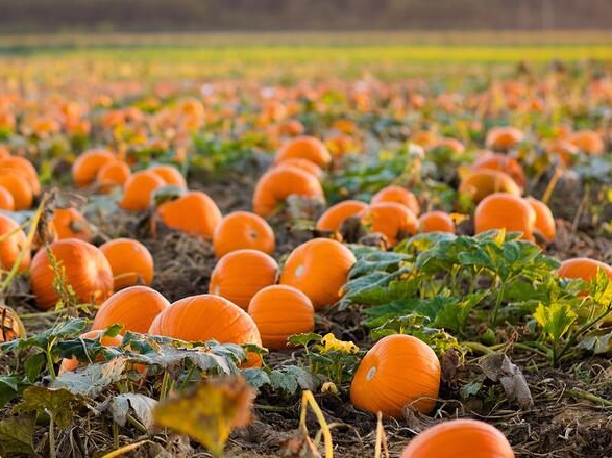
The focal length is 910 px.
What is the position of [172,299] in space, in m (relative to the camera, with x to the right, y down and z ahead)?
(-0.63, 0.33, 4.28)

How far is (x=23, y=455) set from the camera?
2586 mm

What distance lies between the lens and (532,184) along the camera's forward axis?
6.44 meters

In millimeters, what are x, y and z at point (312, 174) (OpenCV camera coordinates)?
(41, -357, 5934)

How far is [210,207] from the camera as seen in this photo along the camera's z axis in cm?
524

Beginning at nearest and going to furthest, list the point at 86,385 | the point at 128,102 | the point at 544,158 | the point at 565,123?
1. the point at 86,385
2. the point at 544,158
3. the point at 565,123
4. the point at 128,102

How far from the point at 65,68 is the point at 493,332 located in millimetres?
17070

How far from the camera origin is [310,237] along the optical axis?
17.1 feet

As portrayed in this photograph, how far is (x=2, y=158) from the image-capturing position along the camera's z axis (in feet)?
21.1

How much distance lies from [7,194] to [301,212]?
1705 millimetres

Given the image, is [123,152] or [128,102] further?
[128,102]

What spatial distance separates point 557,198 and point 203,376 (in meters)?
4.34

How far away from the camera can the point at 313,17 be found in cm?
6956

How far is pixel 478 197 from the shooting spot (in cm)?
569

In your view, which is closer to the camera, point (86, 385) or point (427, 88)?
point (86, 385)

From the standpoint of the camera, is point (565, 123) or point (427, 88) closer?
point (565, 123)

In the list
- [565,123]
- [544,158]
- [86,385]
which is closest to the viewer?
[86,385]

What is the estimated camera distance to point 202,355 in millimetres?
2307

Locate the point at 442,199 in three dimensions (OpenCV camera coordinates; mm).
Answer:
(840, -183, 5591)

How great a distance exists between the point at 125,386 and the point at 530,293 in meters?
1.65

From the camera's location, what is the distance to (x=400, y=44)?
39176mm

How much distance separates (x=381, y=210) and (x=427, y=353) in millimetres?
1833

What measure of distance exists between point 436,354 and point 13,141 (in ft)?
19.2
